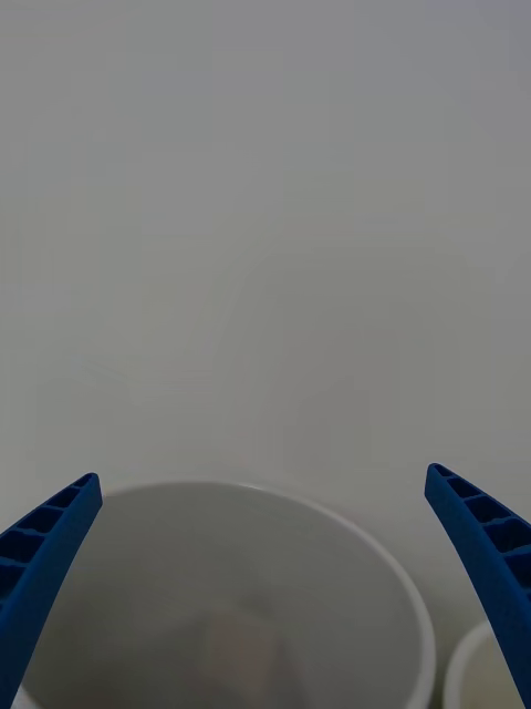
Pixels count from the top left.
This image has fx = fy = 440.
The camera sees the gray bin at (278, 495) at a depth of 305 mm.
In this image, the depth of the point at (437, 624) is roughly 276 mm.
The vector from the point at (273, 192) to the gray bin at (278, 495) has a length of 218 mm.
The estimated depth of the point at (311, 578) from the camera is 280 mm.
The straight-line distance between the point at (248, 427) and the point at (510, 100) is 263 mm.
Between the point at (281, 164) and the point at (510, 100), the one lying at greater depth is the point at (281, 164).
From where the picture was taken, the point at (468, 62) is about 255 mm away.
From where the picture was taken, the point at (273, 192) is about 316 mm away.
